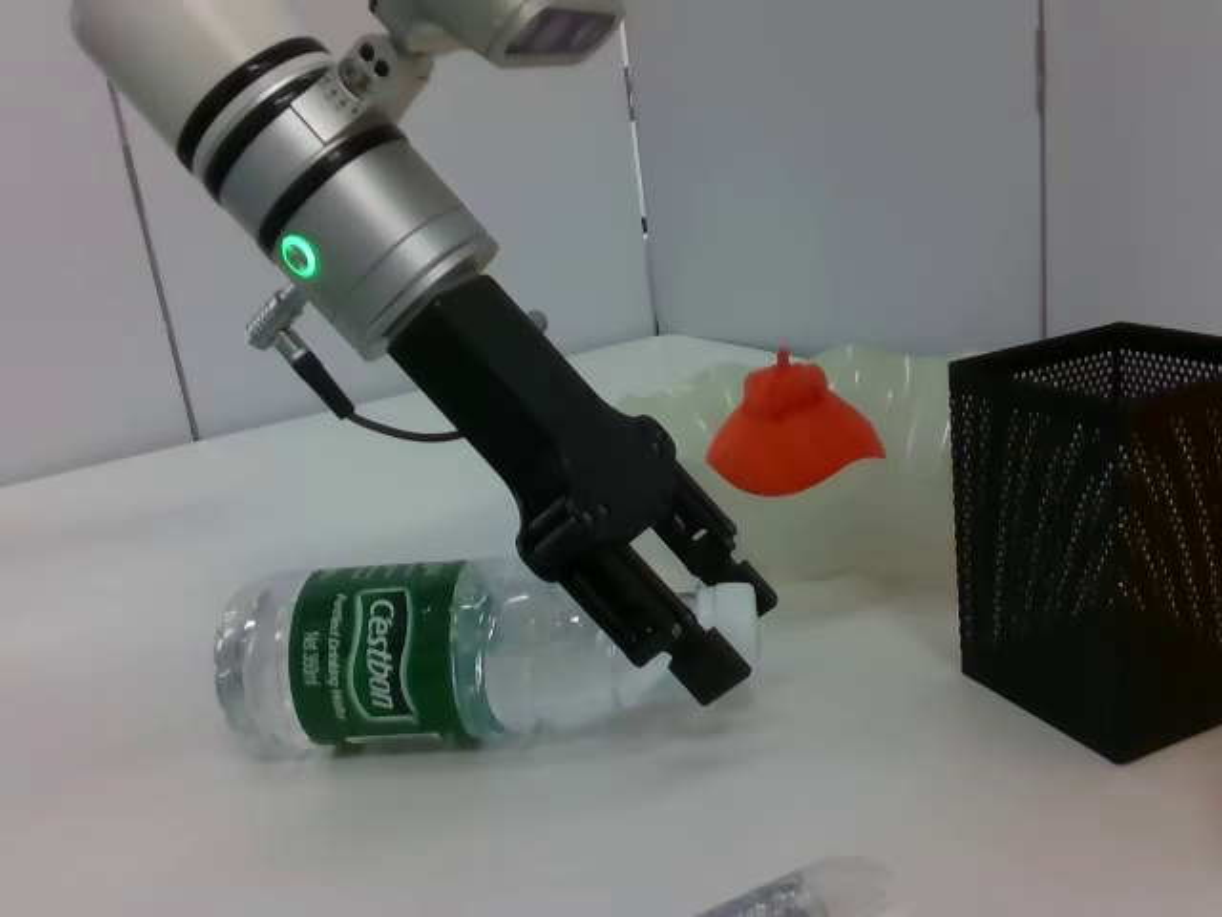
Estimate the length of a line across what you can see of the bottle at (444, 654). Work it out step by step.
Physical size ≈ 5.6 cm
Edge pixels: (438, 564), (450, 738)
Size in pixels = √((450 − 438)² + (738 − 564)²) = 174 px
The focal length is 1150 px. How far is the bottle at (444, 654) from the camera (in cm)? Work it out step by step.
Depth = focal length × physical size / size in pixels = 1150 × 5.6 / 174 = 37.0 cm
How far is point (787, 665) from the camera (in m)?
0.417
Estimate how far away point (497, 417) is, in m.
0.325
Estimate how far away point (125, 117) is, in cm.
79.7
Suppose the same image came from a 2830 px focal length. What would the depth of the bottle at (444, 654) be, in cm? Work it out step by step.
Depth = focal length × physical size / size in pixels = 2830 × 5.6 / 174 = 91.1 cm
